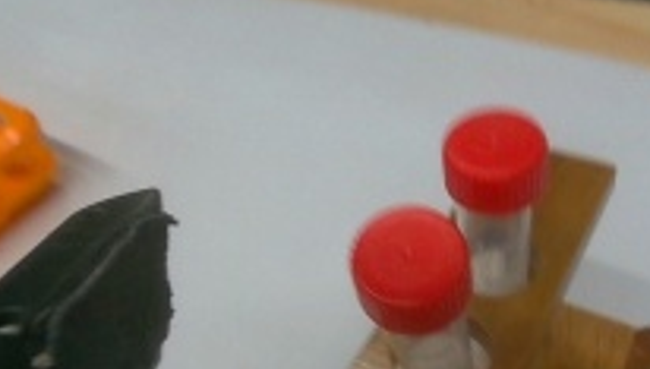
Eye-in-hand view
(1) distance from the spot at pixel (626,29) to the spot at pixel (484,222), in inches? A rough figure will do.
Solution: roughly 13 in
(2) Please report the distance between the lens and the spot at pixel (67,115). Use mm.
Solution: It's about 414 mm away.
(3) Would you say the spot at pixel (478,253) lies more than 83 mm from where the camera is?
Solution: yes
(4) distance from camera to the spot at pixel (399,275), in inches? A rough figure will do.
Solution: Maybe 5 in.
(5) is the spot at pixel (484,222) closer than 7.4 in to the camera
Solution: yes
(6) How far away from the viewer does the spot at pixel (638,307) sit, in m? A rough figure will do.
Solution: It's 0.25 m away.
